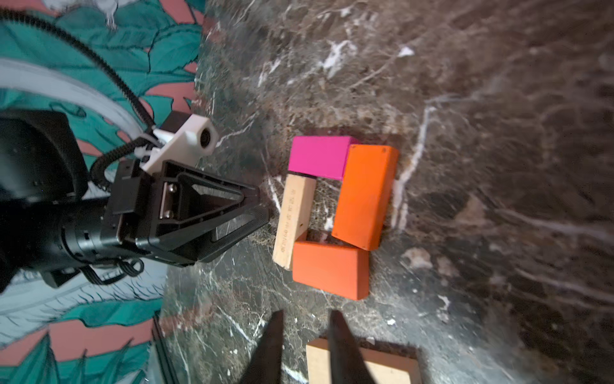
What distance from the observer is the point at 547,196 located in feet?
0.299

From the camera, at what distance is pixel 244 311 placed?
9.78 inches

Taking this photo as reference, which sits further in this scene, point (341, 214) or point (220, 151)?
point (220, 151)

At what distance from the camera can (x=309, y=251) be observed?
0.535 ft

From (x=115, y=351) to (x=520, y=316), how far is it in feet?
2.366

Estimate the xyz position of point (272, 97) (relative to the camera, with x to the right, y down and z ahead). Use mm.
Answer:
(-36, -107, 246)

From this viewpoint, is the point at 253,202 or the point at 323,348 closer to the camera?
the point at 323,348

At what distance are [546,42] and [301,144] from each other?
0.465 ft

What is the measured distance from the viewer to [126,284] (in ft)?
1.594

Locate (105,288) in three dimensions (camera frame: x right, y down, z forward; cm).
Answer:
(-42.7, 18.3, 46.2)

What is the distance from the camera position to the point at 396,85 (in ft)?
0.468

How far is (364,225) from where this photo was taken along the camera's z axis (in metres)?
0.134

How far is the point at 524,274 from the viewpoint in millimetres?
94

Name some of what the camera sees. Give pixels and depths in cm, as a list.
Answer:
- magenta rectangular block [318,156]: 16.6 cm
- plain tan wooden plank [294,220]: 17.9 cm
- long orange block [365,196]: 13.5 cm

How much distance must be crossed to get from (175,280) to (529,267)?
1.689 ft

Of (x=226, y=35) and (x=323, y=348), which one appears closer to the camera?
(x=323, y=348)

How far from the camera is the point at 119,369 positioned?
505mm

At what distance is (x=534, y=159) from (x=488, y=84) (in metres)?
0.041
